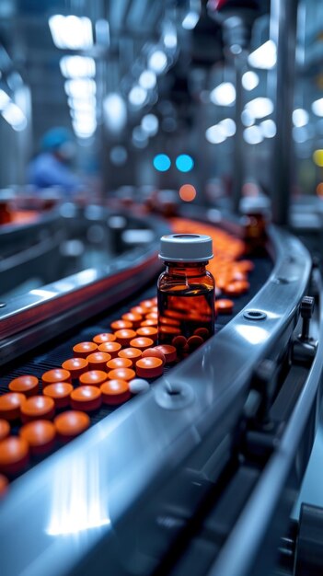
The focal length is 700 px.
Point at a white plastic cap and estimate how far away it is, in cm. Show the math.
Position in the image: (186, 247)
Opposite edges: (160, 247), (212, 247)
Span in pixels = 212 - 160 = 52 px
Real span ≈ 2.3 cm
Distance = focal length · real span / span in pixels = 700 · 2.3 / 52 = 31.0 cm
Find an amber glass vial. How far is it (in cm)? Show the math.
Position in the image: (185, 291)
Opposite edges: (184, 348), (187, 234)
Span in pixels = √((187 - 184)² + (348 - 234)²) = 114 px
Real span ≈ 5.5 cm
Distance = focal length · real span / span in pixels = 700 · 5.5 / 114 = 33.8 cm
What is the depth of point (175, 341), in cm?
34.1
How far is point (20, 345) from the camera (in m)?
0.362
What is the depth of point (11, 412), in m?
0.280
